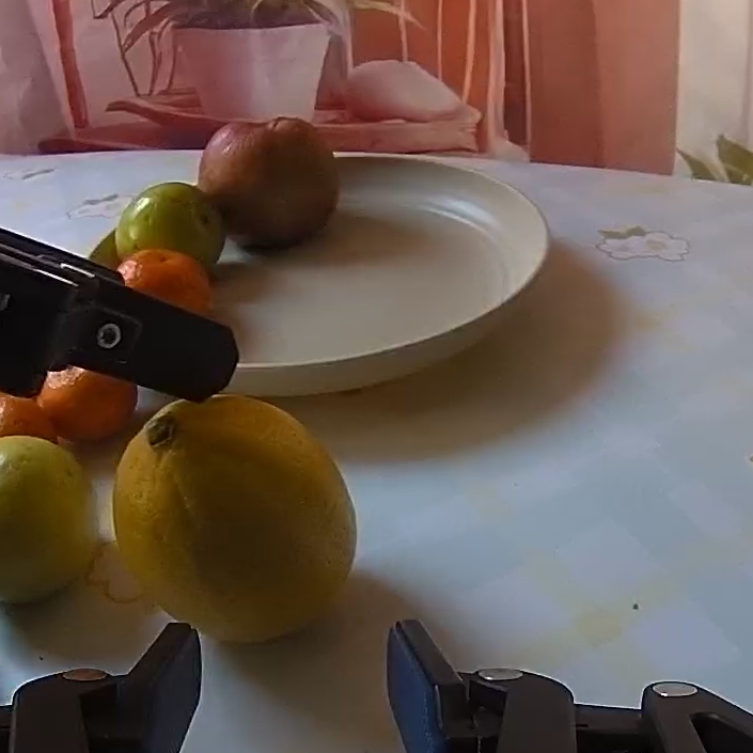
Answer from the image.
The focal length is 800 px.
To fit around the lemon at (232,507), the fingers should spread 5.2 cm.
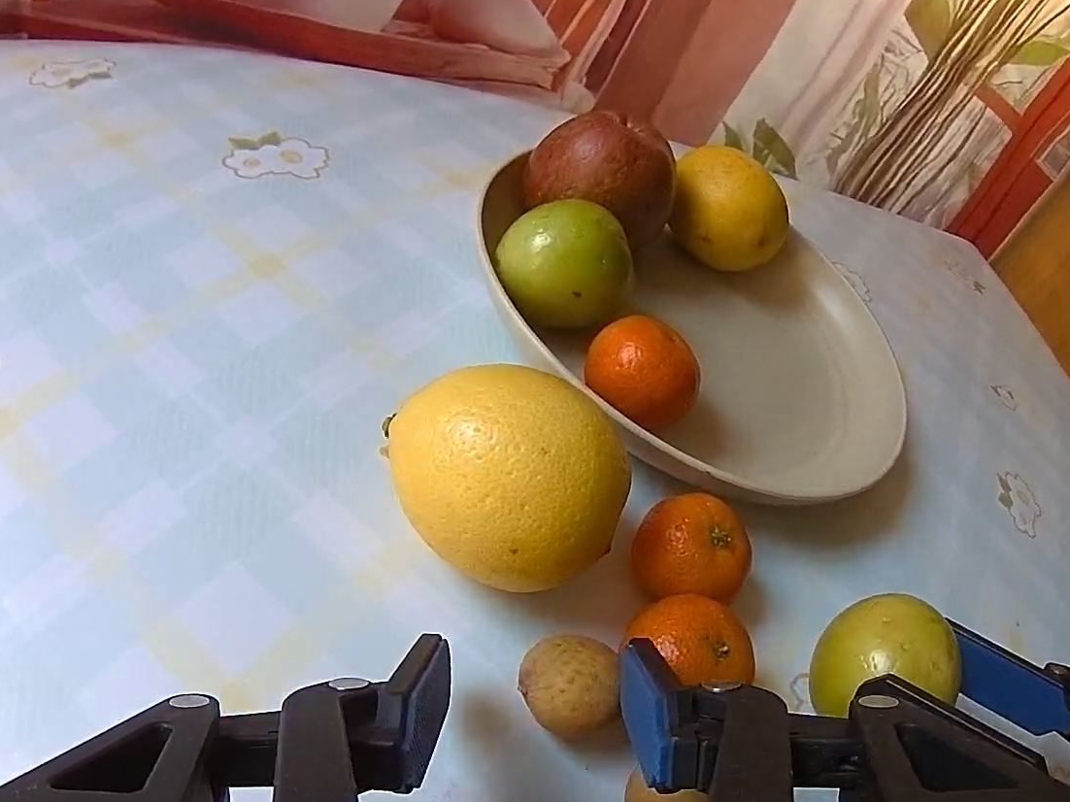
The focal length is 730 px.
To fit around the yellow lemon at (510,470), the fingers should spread 5.3 cm.
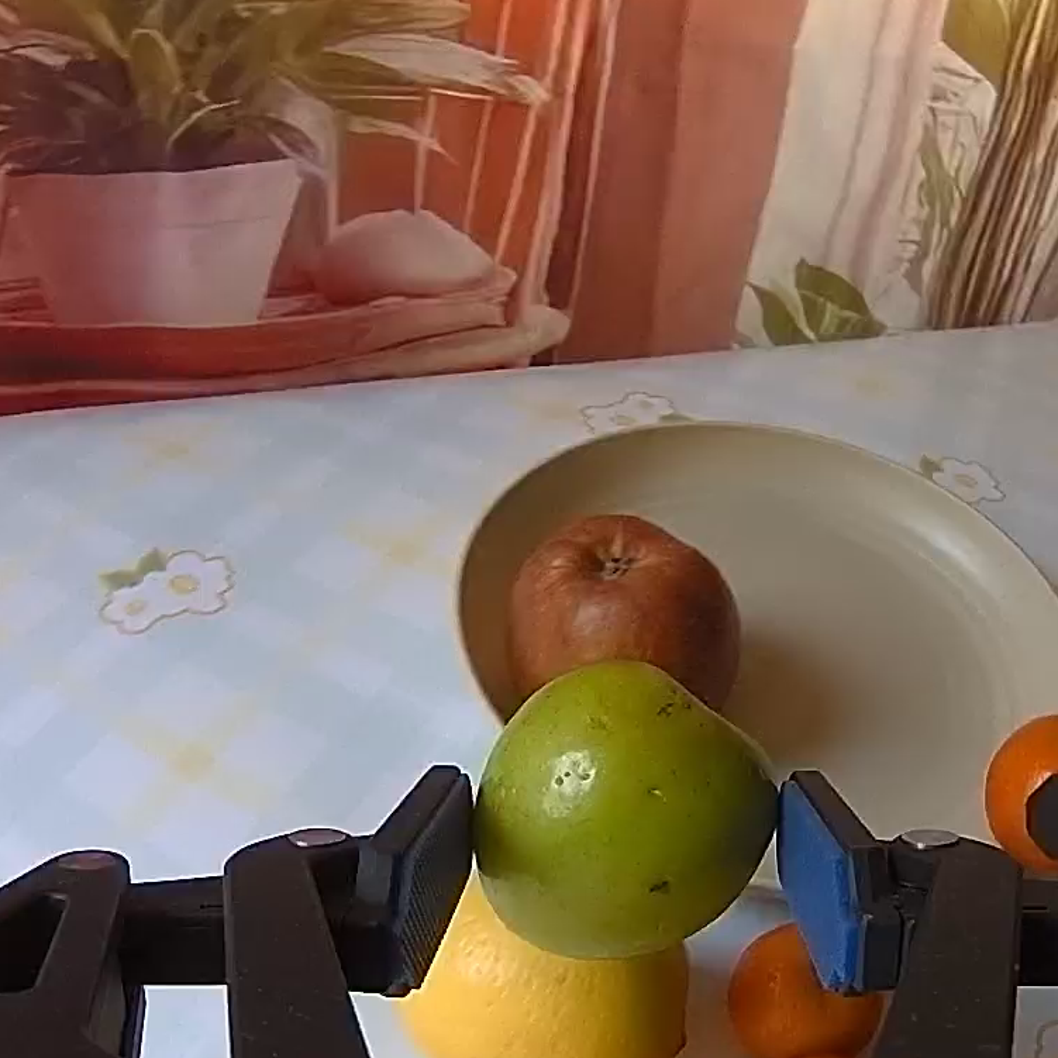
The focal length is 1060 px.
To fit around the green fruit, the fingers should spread 4.1 cm.
